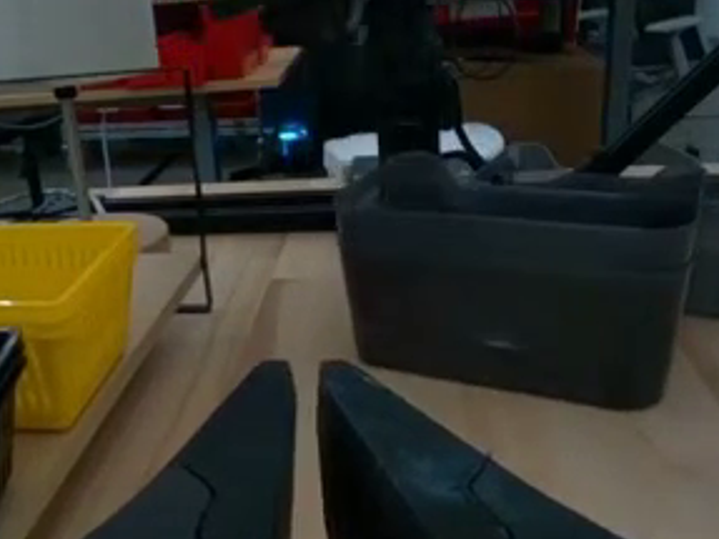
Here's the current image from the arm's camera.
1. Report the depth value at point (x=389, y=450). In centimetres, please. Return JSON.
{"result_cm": 8.0}
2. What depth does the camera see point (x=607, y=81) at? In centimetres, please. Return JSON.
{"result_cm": 235.9}
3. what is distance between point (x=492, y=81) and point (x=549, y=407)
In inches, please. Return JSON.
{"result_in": 80.4}
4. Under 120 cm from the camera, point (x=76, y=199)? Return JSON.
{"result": true}
